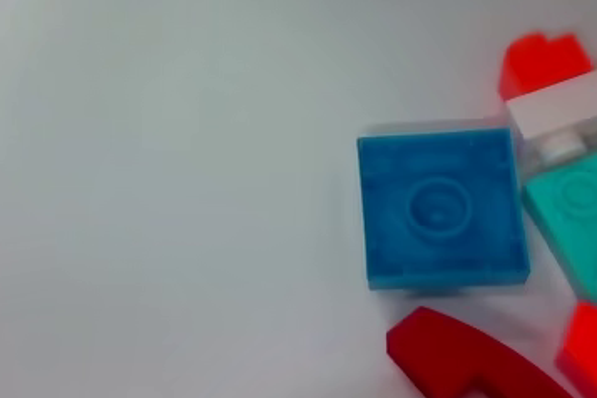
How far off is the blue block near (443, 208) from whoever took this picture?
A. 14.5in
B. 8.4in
B
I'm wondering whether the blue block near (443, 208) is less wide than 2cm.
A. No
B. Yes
A
